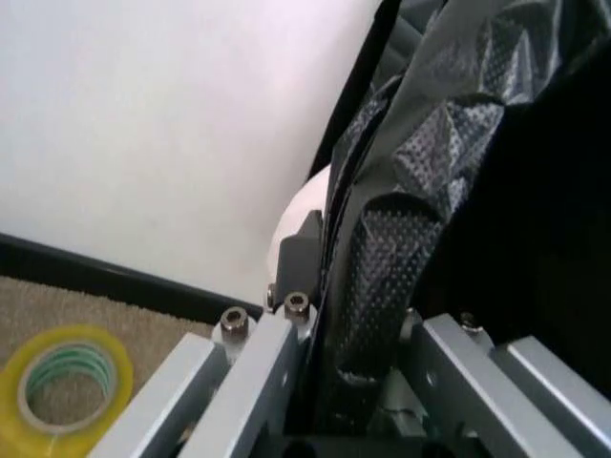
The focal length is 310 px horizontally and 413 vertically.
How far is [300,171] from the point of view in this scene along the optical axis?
43.9cm

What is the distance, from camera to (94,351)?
369 millimetres

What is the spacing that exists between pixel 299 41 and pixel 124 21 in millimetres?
186

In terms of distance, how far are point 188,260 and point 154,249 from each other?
49 millimetres

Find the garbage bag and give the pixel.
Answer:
(401, 239)

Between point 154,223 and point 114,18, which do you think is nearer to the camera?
point 114,18

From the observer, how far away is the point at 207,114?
37.6cm

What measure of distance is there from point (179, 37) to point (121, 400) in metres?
0.313

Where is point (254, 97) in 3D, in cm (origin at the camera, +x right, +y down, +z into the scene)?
(-6.0, -12.2, 38.0)

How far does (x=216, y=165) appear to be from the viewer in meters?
0.408

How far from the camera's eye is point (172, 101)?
0.361m

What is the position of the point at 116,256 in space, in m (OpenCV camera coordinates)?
(-0.264, 0.028, 0.435)

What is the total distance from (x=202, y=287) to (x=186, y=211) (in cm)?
10.9

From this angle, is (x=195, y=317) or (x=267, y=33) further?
(x=195, y=317)

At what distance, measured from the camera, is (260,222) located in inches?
18.19

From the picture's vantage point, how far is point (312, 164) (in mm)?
437

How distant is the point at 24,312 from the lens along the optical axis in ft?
1.262

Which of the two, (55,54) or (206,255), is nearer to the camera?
(55,54)
